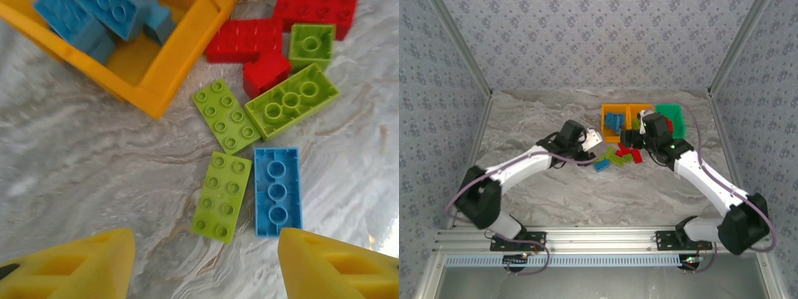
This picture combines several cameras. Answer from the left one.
shallower of the lime brick at (221, 196) and the desk at (93, 173): The lime brick
the lime brick at (221, 196) width across: 0.03 m
3D distance between the lime brick at (221, 196) and the desk at (93, 173): 0.12 m
the lime brick at (221, 196) max extent: 0.06 m
